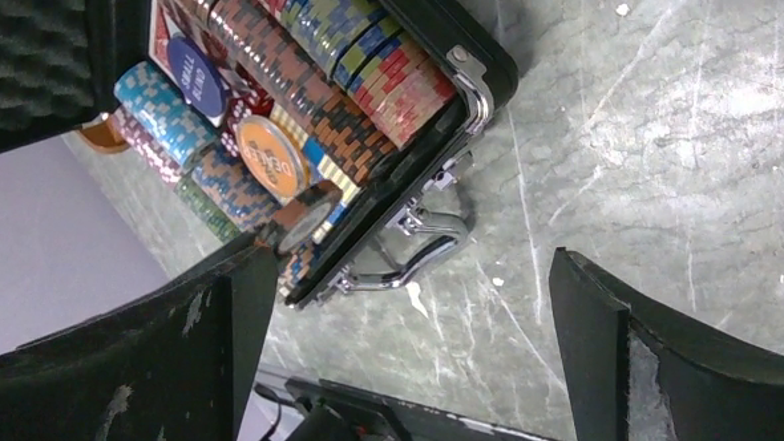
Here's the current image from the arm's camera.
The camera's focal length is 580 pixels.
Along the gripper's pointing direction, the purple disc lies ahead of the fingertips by 16.7 centimetres.
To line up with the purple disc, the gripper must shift left.
